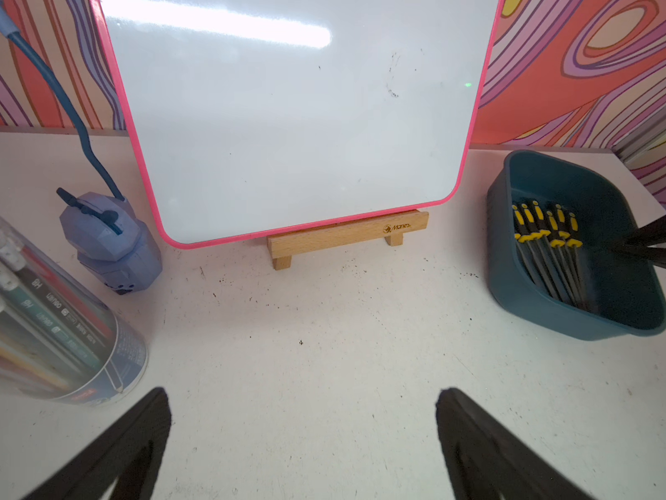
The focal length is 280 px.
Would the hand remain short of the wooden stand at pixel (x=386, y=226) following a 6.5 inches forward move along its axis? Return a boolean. true
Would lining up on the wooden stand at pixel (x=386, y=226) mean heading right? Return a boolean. true
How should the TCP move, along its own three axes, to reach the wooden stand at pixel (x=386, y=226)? right by 3.7 inches, down by 1.4 inches, forward by 8.9 inches
